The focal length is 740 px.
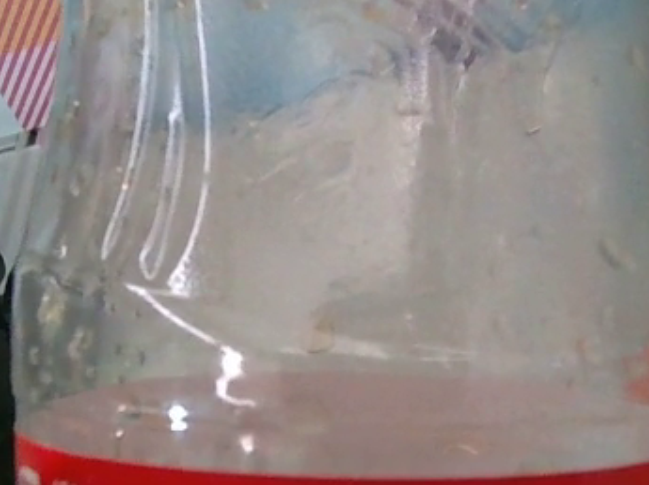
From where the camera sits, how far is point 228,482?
49 millimetres

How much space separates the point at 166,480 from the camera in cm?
5.0

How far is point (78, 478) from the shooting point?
0.054 m

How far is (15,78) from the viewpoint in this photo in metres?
0.639
